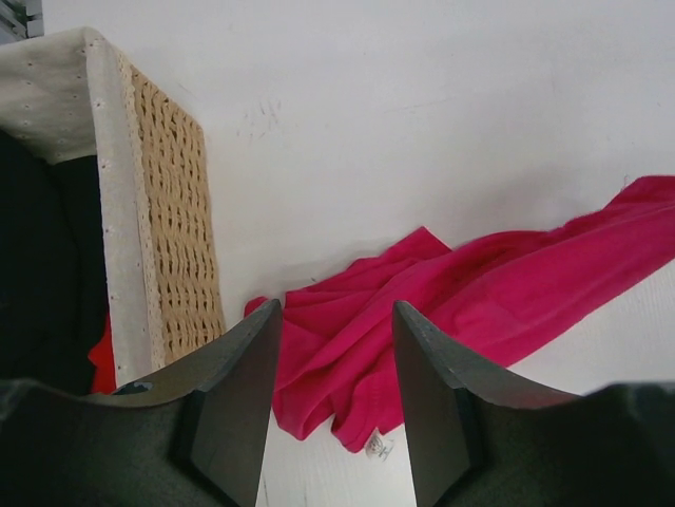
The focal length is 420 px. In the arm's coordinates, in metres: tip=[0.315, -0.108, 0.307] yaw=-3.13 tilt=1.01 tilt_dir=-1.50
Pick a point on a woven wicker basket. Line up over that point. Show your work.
Woven wicker basket: pixel (76, 100)
Where the gripper would land: (364, 310)
Offset right in the image ~ -0.256 m
Offset up in the image ~ 0.187 m
Image right, in the arm's axes = (cos(yaw), sin(yaw)) = (cos(-3.13), sin(-3.13)) = (-1.000, -0.012)
Image up, in the arm's axes = (-sin(yaw), cos(yaw)) = (0.012, -1.000)
Move = offset right * image right + offset up * image up = -0.256 * (-1.000, -0.012) + 0.187 * (0.012, -1.000) = (0.258, -0.184) m
New position = tip + move = (0.315, -0.108) + (0.258, -0.184) = (0.573, -0.292) m
Length of the move = sqrt(0.258**2 + (-0.184)**2) = 0.317 m
Lined up before the move (within 0.02 m)? 0.317 >= 0.02, so no
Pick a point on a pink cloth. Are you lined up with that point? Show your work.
Pink cloth: pixel (504, 293)
Where the gripper would land: (364, 310)
Offset right in the image ~ 0.112 m
Offset up in the image ~ 0.013 m
Image right, in the arm's axes = (cos(yaw), sin(yaw)) = (cos(-3.13), sin(-3.13)) = (-1.000, -0.012)
Image up, in the arm's axes = (-sin(yaw), cos(yaw)) = (0.012, -1.000)
Move = offset right * image right + offset up * image up = 0.112 * (-1.000, -0.012) + 0.013 * (0.012, -1.000) = (-0.112, -0.014) m
New position = tip + move = (0.315, -0.108) + (-0.112, -0.014) = (0.203, -0.122) m
Length of the move = sqrt((-0.112)**2 + (-0.014)**2) = 0.113 m
Lined up (within 0.02 m)? 0.113 >= 0.02, so no
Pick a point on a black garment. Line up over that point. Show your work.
Black garment: pixel (40, 348)
Where the gripper would land: (364, 310)
Offset right in the image ~ -0.304 m
Offset up in the image ~ -0.035 m
Image right, in the arm's axes = (cos(yaw), sin(yaw)) = (cos(-3.13), sin(-3.13)) = (-1.000, -0.012)
Image up, in the arm's axes = (-sin(yaw), cos(yaw)) = (0.012, -1.000)
Move = offset right * image right + offset up * image up = -0.304 * (-1.000, -0.012) + (-0.035) * (0.012, -1.000) = (0.304, 0.039) m
New position = tip + move = (0.315, -0.108) + (0.304, 0.039) = (0.619, -0.069) m
Length of the move = sqrt(0.304**2 + 0.039**2) = 0.306 m
Lined up before the move (within 0.02 m)? 0.306 >= 0.02, so no
